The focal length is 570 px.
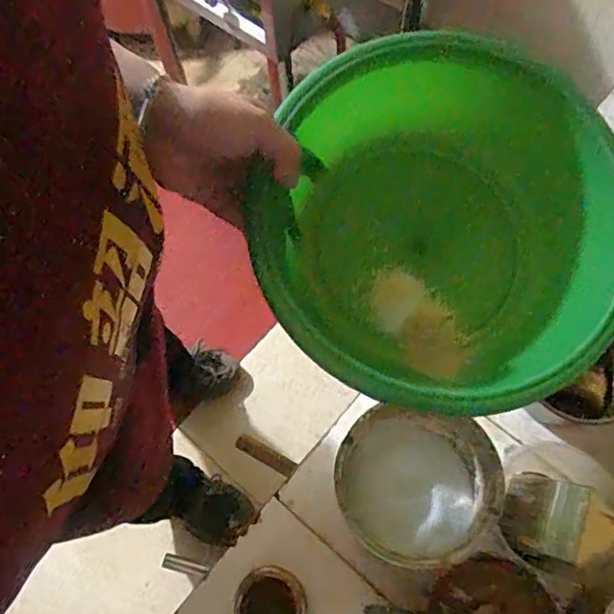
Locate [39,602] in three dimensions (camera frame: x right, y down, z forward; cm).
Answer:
(-51.6, 57.3, 109.1)

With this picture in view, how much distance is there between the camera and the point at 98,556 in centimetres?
110.2

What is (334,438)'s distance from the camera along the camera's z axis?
56.8 centimetres

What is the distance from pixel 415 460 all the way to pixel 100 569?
850mm

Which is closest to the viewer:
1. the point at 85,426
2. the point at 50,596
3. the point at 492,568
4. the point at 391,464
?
the point at 85,426

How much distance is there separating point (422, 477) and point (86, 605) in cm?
90.0

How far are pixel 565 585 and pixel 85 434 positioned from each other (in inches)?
15.77

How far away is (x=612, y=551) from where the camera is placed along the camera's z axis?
0.461 meters

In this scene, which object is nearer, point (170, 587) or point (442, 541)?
point (442, 541)

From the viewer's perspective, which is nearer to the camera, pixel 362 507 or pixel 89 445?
pixel 89 445

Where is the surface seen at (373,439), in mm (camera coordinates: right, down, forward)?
(65, 129, 544)

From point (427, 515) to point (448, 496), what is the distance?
0.027 meters

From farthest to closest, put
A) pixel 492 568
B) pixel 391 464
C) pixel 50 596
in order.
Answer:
pixel 50 596
pixel 391 464
pixel 492 568

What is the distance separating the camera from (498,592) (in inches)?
18.69

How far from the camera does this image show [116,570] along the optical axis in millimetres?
1103

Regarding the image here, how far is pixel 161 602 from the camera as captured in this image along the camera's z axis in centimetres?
109.8

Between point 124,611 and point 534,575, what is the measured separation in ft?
3.003

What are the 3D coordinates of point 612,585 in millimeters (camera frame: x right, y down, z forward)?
(240, 220, 444)

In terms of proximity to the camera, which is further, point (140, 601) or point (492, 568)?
point (140, 601)

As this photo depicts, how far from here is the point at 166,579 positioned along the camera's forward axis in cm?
110.1

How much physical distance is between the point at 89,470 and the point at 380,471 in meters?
0.259

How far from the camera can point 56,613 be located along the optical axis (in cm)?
109.7

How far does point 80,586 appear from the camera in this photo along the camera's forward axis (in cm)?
110.0
